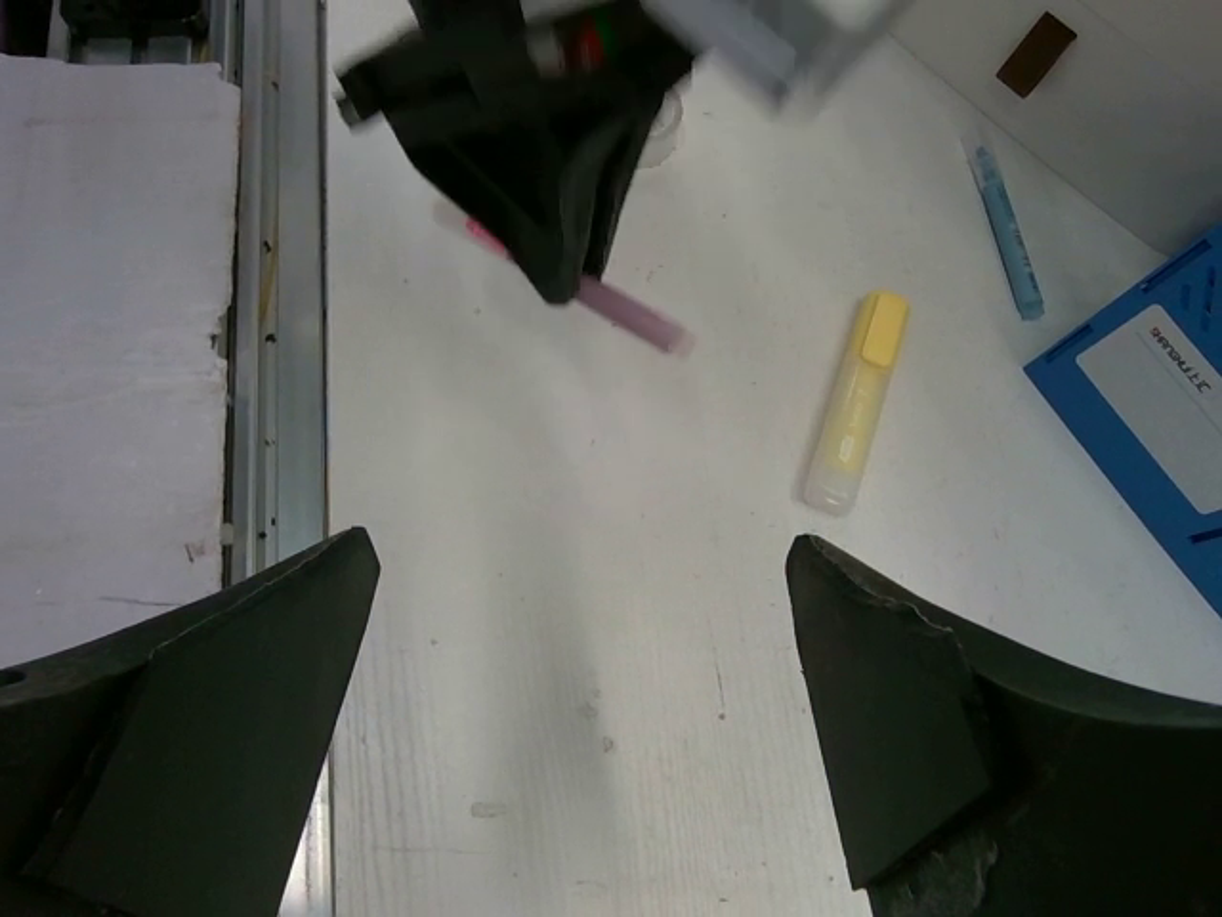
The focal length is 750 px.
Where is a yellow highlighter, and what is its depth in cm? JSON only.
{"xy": [871, 354], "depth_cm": 35.2}
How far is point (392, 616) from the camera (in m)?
0.307
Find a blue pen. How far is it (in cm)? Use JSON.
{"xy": [1016, 262], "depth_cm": 38.8}
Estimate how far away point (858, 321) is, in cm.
36.8
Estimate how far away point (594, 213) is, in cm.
24.5
